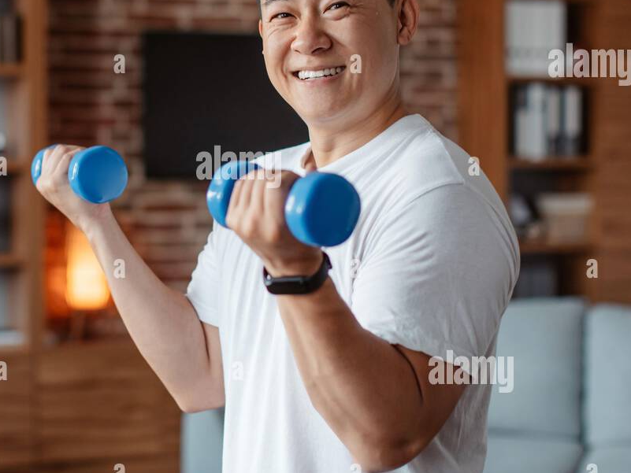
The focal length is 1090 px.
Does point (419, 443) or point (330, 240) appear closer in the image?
point (330, 240)

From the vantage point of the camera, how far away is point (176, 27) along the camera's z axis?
389 centimetres

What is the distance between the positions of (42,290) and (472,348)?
2991 mm

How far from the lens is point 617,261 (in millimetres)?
4252

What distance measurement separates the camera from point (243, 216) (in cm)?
66

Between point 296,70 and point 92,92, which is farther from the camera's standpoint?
point 92,92

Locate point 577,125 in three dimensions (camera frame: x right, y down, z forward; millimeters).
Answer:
(986, -421, 4202)

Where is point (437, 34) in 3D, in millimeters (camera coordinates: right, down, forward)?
(466, -775, 4202)

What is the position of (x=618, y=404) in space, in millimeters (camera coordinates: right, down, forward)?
(776, 433, 2890)

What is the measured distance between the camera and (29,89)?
353 cm

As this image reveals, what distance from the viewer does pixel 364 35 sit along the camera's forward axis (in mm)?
814

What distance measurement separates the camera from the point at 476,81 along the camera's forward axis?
4.14 m

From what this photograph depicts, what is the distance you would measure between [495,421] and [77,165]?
2260mm

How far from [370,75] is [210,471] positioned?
1.93 m

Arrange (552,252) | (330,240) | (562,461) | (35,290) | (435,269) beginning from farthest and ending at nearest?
(552,252)
(35,290)
(562,461)
(435,269)
(330,240)

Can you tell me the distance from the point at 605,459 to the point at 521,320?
0.46 m

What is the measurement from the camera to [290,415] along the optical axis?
2.89 feet

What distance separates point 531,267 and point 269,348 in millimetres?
3477

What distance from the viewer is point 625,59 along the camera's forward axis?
13.9 ft

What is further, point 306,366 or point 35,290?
point 35,290

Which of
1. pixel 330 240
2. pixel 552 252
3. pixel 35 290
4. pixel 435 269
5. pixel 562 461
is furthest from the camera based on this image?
pixel 552 252

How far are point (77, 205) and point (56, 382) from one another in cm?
277

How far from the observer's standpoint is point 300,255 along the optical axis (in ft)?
2.23
